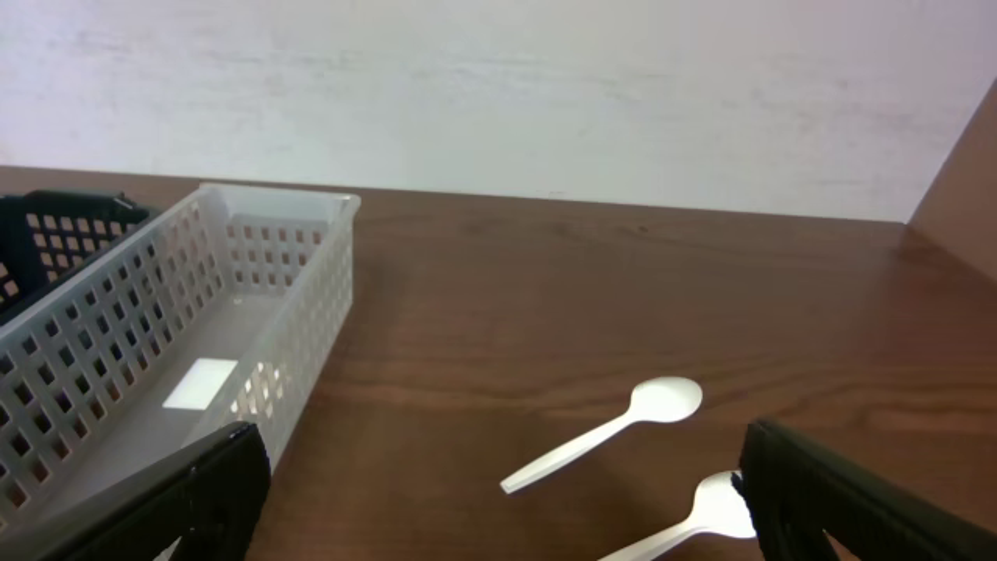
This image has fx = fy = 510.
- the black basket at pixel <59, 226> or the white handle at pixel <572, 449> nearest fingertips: the white handle
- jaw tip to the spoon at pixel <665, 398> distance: 28 centimeters
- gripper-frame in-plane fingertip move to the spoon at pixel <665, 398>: right by 12 centimeters / down by 15 centimeters
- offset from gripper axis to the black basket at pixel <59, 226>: left by 30 centimeters / down by 4 centimeters
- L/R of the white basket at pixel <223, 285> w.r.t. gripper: left
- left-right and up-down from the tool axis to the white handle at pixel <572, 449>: right by 5 centimeters / down by 15 centimeters
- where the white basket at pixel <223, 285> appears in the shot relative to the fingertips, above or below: above
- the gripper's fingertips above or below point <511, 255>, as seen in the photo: below
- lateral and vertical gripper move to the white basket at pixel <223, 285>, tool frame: left by 22 centimeters / down by 10 centimeters
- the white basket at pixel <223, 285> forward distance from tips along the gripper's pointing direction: 29 centimeters
